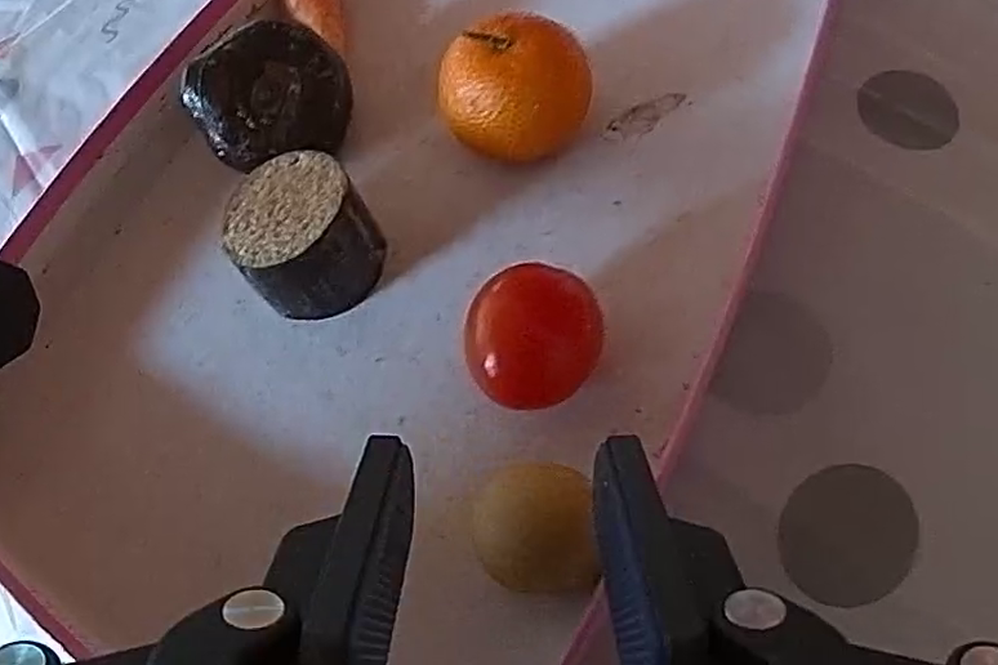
Prompt: Because of the pink-rimmed tray seen at (128, 473), which side of the frame is the safe lane, left or right?
Response: right

Prompt: A crop window starts centred on the image; to move it farther from the pink-rimmed tray seen at (128, 473), should it slide left or right?
Response: right

